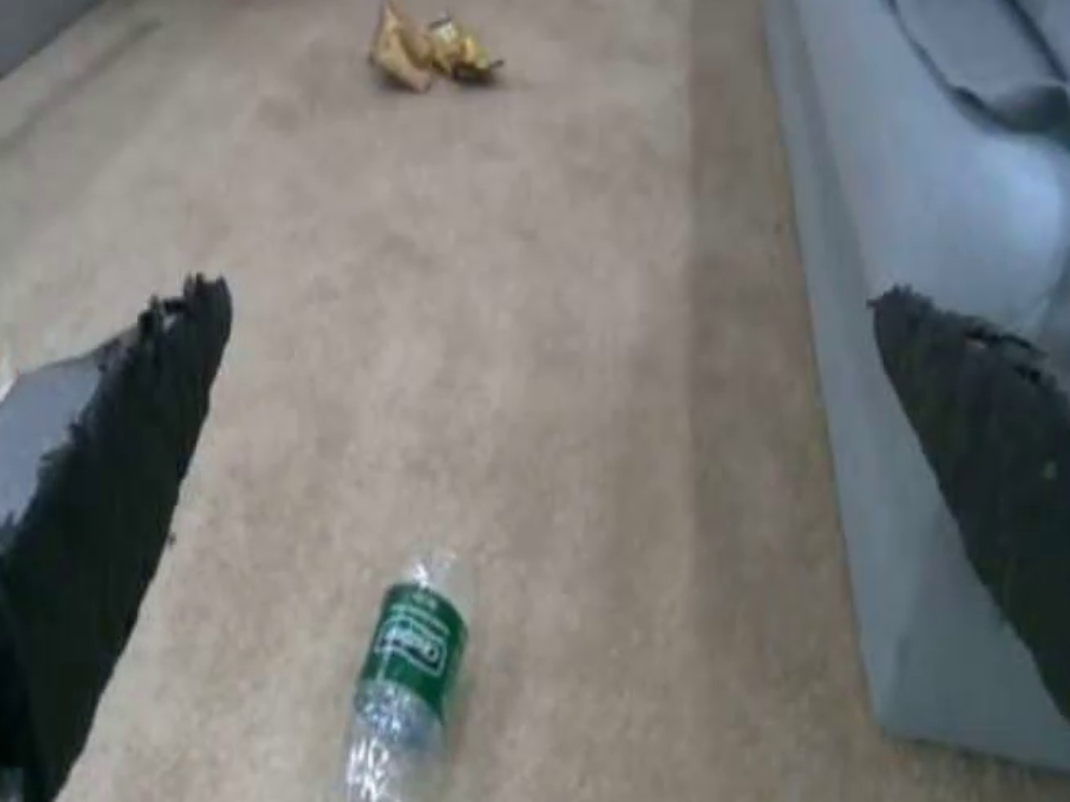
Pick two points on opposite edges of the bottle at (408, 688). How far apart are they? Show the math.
Physical span: about 5.7 cm
Edges: (359, 679), (451, 696)
Apparent span = sqrt((451 - 359)^2 + (696 - 679)^2) = 94 px
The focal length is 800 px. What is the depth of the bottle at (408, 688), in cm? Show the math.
Distance from the camera = focal length * physical span / apparent span = 800 * 5.7 / 94 = 48.5 cm
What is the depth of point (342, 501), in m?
0.666
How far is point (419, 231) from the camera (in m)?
0.947
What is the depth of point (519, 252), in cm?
90.5
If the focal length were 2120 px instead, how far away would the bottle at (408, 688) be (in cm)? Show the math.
Distance from the camera = focal length * physical span / apparent span = 2120 * 5.7 / 94 = 128.6 cm
